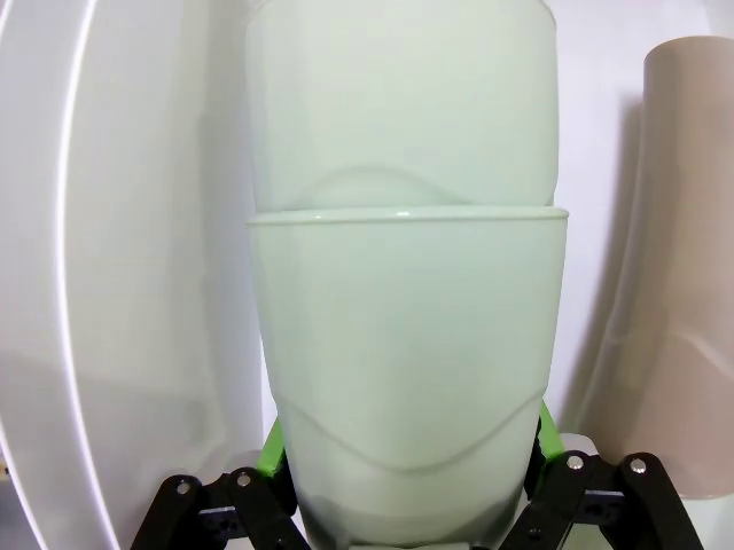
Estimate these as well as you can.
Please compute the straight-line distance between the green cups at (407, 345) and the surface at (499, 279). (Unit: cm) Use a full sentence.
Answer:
The actual distance between the green cups at (407, 345) and the surface at (499, 279) is close to 1.8 centimetres.
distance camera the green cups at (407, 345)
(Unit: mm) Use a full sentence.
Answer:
The distance between the lens and the green cups at (407, 345) is 67 millimetres.
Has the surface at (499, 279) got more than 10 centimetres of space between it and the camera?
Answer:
no
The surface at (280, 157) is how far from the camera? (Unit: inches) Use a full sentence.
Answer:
The surface at (280, 157) sits 2.6 inches from the camera.
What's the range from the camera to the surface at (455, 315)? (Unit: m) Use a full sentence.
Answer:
The camera is separated from the surface at (455, 315) by 0.065 metres.
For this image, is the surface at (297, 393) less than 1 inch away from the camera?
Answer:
no
